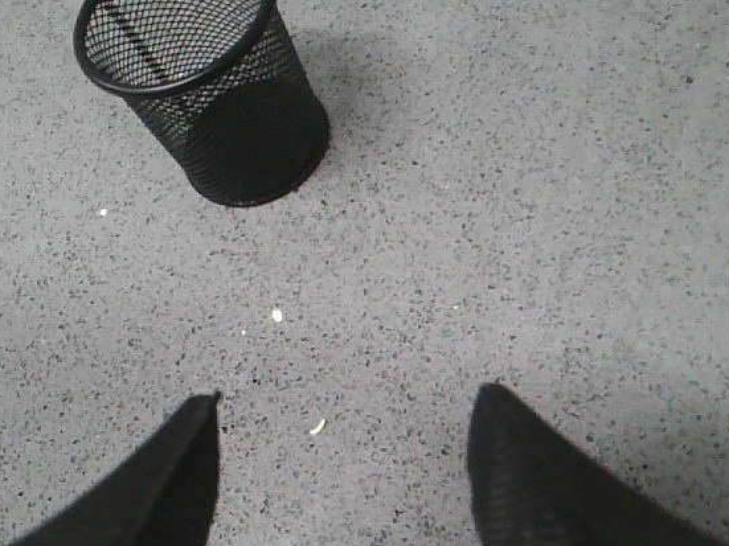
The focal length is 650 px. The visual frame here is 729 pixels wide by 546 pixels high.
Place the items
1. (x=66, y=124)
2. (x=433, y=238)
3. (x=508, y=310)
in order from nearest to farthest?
(x=508, y=310) < (x=433, y=238) < (x=66, y=124)

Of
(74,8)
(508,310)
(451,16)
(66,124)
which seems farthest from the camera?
(74,8)

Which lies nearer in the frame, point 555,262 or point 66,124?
point 555,262

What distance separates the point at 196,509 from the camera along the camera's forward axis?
0.095 m

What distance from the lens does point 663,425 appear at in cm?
24.8

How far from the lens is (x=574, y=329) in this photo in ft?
0.884

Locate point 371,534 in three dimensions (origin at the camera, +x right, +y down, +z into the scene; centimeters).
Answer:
(0.2, 10.1, 25.3)

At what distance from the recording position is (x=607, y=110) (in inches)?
12.18

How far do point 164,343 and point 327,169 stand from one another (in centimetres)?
11.7

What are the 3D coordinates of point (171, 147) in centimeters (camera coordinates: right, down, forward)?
(-8.9, -5.8, 29.5)

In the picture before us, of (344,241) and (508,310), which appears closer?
(508,310)

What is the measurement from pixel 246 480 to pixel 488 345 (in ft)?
0.380

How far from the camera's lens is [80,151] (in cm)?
37.1

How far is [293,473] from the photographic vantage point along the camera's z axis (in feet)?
0.882

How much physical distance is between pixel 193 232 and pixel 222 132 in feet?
0.235

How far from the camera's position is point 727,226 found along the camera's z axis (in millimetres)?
275

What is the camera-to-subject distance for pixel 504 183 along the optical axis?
30.5cm

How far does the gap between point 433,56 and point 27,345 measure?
25.6cm

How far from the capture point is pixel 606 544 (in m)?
0.068

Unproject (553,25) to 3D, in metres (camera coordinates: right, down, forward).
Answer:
(0.098, -0.128, 0.338)

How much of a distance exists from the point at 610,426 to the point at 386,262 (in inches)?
4.54

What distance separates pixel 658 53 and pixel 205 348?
10.16 inches
